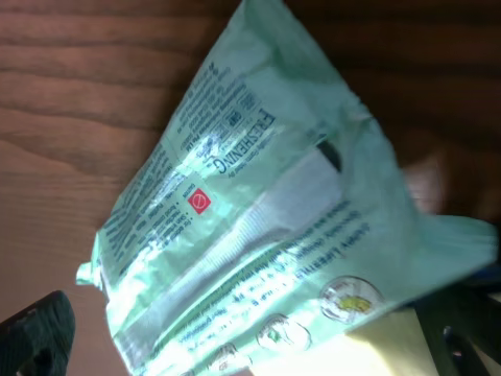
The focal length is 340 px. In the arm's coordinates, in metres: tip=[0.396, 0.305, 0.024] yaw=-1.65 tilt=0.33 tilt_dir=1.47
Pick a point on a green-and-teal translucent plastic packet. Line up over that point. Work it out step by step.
Green-and-teal translucent plastic packet: pixel (267, 241)
Where the gripper would land: (232, 310)
Offset right in the picture ≈ 0.009 m
Offset up in the picture ≈ 0.028 m
Picture right, in the arm's axes = (cos(yaw), sin(yaw)) = (cos(-1.65), sin(-1.65)) = (-0.079, -0.997)
Picture up, in the arm's axes = (-sin(yaw), cos(yaw)) = (0.997, -0.079)
Move = offset right × picture right + offset up × picture up = 0.009 × (-0.079, -0.997) + 0.028 × (0.997, -0.079) = (0.027, -0.011) m
Goal = tip + move = (0.396, 0.305) + (0.027, -0.011) = (0.423, 0.294) m
Length of the move = √(0.027² + (-0.011)²) = 0.029 m
Already lined up (within 0.02 m)? 0.029 ≥ 0.02, so no
